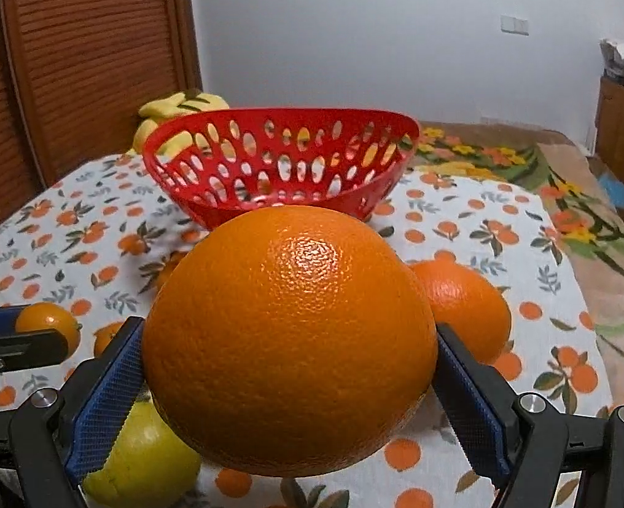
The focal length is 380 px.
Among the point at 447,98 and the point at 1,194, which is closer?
the point at 1,194

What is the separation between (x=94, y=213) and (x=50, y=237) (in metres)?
0.068

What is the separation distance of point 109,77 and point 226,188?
2.849 ft

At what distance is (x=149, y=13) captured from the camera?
1.019 metres

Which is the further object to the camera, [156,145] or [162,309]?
[156,145]

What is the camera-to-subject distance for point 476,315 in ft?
0.604

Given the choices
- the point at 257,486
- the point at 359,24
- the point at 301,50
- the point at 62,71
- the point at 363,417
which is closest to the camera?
the point at 363,417

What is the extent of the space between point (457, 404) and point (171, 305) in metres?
0.075

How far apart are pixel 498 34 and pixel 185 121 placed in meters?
2.037

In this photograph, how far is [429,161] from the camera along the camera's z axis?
1167mm

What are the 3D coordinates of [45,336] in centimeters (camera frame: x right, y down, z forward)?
(-12.6, 4.3, 14.7)

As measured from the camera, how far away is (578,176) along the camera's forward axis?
1034 mm

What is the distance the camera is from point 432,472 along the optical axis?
180 mm

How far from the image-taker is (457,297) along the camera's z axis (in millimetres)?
188

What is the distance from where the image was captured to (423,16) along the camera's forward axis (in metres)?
1.721

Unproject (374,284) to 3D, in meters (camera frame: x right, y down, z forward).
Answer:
(0.014, 0.007, 0.084)

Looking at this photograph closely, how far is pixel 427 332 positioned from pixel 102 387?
0.265ft

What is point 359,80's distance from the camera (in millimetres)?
2054

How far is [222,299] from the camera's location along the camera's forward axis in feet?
0.260

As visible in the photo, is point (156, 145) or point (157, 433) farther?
point (156, 145)

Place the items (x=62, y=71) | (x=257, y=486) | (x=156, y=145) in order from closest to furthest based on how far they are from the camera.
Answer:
(x=257, y=486) → (x=156, y=145) → (x=62, y=71)

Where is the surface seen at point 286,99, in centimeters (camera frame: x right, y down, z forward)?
(-15.4, -97.1, 224.6)

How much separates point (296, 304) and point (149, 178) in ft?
1.577
